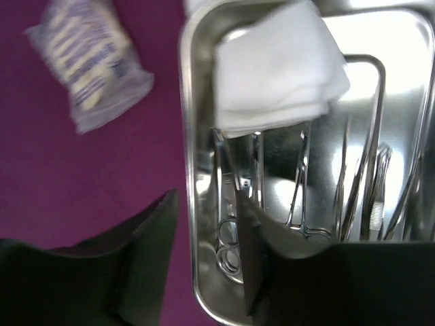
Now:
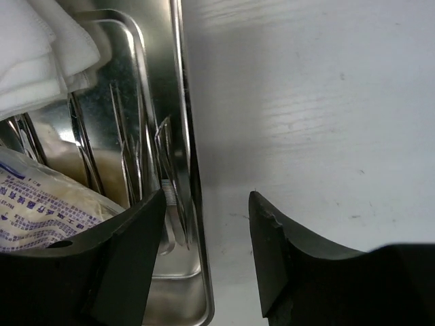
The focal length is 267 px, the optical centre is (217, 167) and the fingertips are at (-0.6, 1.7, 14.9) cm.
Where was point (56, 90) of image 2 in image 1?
[318, 112]
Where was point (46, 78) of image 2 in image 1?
[316, 102]
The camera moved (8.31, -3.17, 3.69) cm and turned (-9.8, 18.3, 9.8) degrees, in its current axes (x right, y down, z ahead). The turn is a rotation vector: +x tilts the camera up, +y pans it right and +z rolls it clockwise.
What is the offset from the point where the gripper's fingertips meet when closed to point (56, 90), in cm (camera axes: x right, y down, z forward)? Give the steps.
Same point in image 1: (318, 112)
Lens distortion: small
Without the rotation = (318, 112) rotated by (9.8, -18.3, -9.8) degrees = (217, 58)
Shift in x = 217 - 56 = 161 px
Pixels from centre = 217 - 217 = 0 px
Depth = (focal length * move right - pixels from centre * move ahead) / shift = (267 * 8.31 - 0 * 3.69) / 161 = (2218.77 - 0) / 161 = 2218.77 / 161 = 13.8 cm
Right of the camera: about -8.5 cm
Down from the camera: about -4.0 cm
Offset = (right, down, depth) - fingertips = (-8.5, -4.0, 13.8) - (-0.6, 1.7, 14.9) = (-7.9, -5.7, -1.1) cm
Between the fingers? no
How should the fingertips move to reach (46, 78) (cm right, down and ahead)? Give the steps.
Same point in image 1: (316, 102)
Lens distortion: small
Without the rotation = (316, 102) rotated by (9.8, -18.3, -9.8) degrees = (214, 47)
Shift in x = 214 - 46 = 168 px
Pixels from centre = 214 - 217 = -3 px
Depth = (focal length * move right - pixels from centre * move ahead) / shift = (267 * 8.31 - (-3) * 3.69) / 168 = (2218.77 - (-11.07)) / 168 = 2229.84 / 168 = 13.3 cm
Right of the camera: about -8.7 cm
Down from the camera: about -4.5 cm
Offset = (right, down, depth) - fingertips = (-8.7, -4.5, 13.3) - (-0.6, 1.7, 14.9) = (-8.1, -6.2, -1.6) cm
Between the fingers? no
